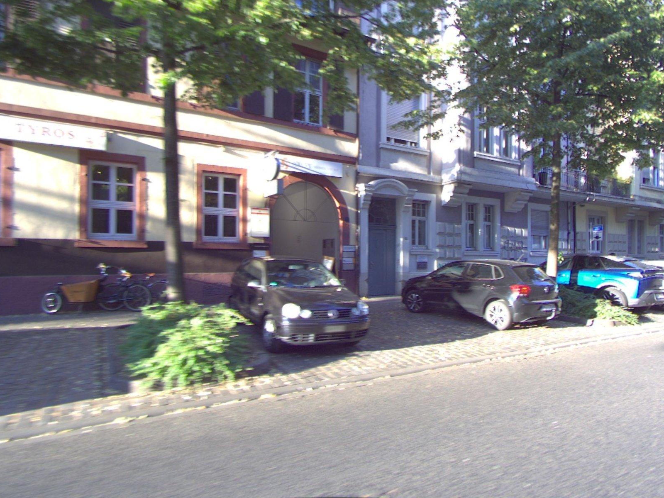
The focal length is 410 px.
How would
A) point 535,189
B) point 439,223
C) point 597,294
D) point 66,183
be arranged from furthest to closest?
1. point 535,189
2. point 439,223
3. point 597,294
4. point 66,183

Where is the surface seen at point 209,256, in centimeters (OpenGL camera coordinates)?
(-342, -21, -1150)

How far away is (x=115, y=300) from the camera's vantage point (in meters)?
9.98

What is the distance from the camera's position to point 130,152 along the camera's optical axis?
416 inches

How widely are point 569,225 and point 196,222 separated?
17.9m

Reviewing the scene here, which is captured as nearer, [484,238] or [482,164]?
[482,164]

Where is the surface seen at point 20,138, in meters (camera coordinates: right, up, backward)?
(-7.07, 2.41, -9.43)

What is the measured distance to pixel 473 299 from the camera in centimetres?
925

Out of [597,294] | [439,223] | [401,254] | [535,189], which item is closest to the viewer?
[597,294]

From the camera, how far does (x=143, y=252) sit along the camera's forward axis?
10686 mm

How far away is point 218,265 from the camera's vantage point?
1163cm

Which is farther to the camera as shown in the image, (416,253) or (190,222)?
(416,253)

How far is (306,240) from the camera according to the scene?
1649cm

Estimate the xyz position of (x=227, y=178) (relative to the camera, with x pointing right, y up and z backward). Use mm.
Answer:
(-3697, 2408, -14604)

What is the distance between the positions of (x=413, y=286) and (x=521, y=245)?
967 centimetres

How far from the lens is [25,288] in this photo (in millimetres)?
9464

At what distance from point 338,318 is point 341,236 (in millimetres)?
7584

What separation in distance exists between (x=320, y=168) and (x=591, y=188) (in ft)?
48.7

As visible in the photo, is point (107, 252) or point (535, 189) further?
point (535, 189)

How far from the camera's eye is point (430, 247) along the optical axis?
1556 cm

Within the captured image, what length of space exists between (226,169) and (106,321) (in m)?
5.17

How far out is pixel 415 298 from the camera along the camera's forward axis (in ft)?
35.6

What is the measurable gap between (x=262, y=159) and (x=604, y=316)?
982cm
